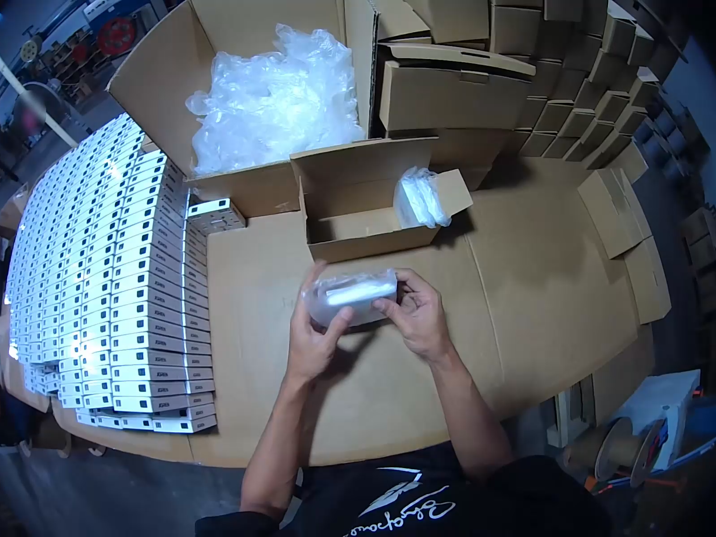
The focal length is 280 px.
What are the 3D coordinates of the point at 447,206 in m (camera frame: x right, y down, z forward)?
(0.142, -0.098, 0.414)

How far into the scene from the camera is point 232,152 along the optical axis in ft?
1.23

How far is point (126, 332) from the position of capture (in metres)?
0.27

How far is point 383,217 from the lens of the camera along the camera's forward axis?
0.51 meters

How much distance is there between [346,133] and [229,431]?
0.55 meters

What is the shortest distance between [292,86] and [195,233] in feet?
1.06

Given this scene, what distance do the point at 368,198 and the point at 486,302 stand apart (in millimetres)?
288

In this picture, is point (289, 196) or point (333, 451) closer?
point (333, 451)

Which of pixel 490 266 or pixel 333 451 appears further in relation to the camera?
pixel 490 266

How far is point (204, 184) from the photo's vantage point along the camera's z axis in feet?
1.31

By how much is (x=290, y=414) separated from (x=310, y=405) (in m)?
0.09

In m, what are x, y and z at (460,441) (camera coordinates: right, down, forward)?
(0.164, 0.264, 0.343)

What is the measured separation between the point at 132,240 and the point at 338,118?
384mm

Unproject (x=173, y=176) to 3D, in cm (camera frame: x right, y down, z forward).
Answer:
(-31.9, -16.3, 38.4)

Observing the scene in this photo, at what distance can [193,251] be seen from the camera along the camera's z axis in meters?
0.44

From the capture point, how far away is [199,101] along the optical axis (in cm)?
34.9

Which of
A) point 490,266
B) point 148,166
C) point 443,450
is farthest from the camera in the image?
point 490,266

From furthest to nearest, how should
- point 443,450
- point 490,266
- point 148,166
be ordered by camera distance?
point 490,266
point 443,450
point 148,166

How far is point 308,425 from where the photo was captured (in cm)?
40.0

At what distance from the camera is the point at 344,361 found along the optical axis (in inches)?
17.30

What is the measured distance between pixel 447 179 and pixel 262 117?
0.31 meters

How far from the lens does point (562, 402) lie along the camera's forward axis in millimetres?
990

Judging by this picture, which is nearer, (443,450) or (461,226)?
(443,450)
